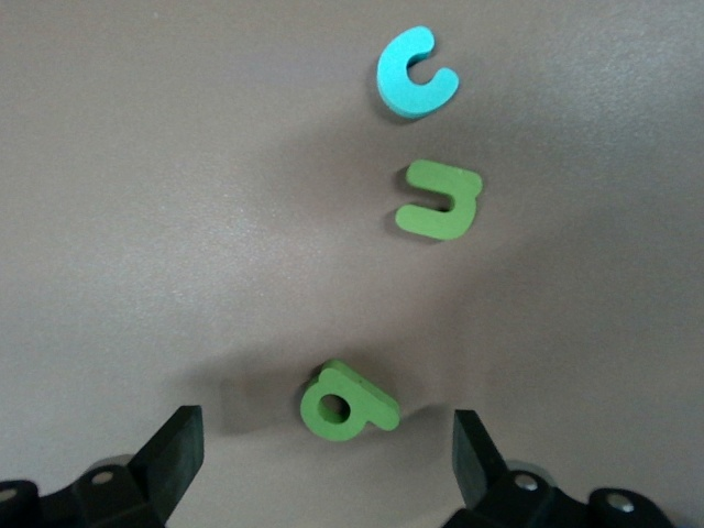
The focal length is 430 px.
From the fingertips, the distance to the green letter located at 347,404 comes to 0.7 in.
